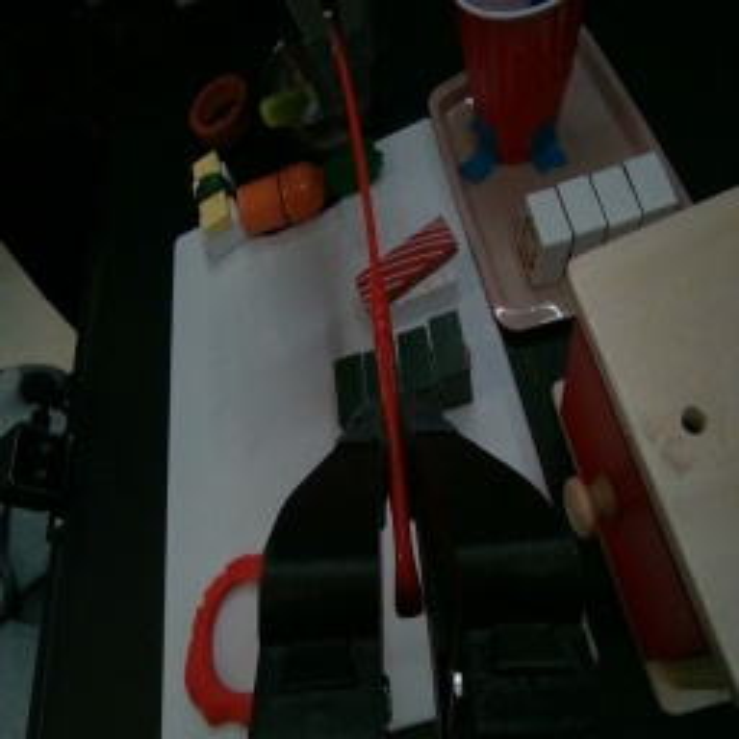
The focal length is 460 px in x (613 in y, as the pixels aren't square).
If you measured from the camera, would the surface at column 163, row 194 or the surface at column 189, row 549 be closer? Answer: The surface at column 189, row 549
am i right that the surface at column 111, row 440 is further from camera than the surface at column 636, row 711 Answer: Yes
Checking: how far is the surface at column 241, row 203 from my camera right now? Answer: 42.6 centimetres
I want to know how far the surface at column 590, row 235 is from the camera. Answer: 30.5 centimetres
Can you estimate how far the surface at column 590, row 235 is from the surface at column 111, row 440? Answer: 40.6 centimetres
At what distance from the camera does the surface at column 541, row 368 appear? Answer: 32.3 centimetres
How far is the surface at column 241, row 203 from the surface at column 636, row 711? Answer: 41.0 centimetres
